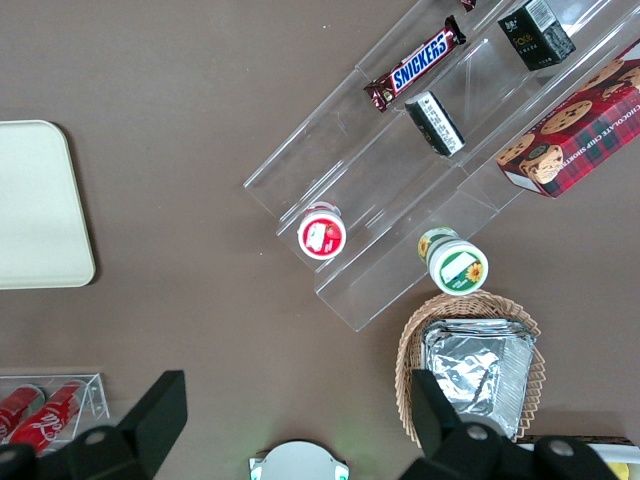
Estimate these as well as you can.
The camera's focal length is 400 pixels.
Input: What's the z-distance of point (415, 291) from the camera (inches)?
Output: 25.5 in
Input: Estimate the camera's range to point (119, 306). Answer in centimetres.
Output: 64.6 cm
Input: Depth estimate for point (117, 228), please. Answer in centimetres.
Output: 60.9 cm
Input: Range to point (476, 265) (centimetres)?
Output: 37.6 cm
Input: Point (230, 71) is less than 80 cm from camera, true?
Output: Yep
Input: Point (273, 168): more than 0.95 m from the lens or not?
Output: Nope
